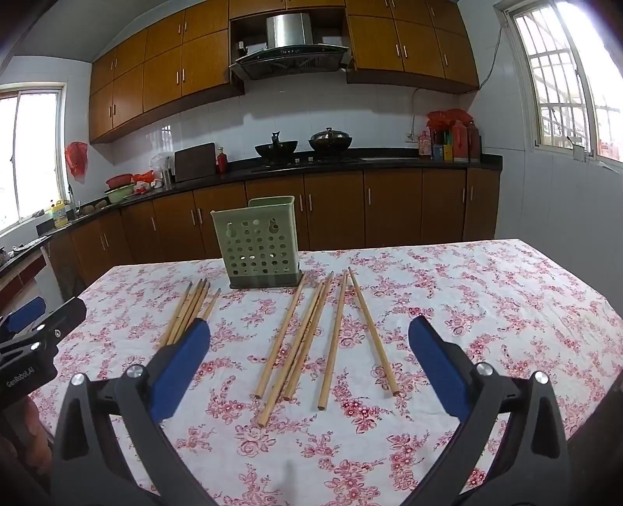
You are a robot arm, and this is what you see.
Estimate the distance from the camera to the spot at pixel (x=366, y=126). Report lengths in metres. 1.78 metres
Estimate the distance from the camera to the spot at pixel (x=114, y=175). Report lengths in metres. 1.88 metres
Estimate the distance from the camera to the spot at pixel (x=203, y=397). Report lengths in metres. 0.20 metres
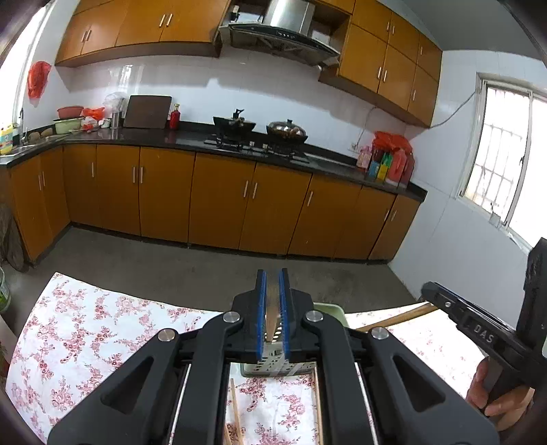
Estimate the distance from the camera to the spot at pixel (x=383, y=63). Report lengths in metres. 1.16 metres
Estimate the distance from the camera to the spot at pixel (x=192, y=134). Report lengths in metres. 1.42 metres
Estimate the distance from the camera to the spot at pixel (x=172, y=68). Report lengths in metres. 1.27 metres
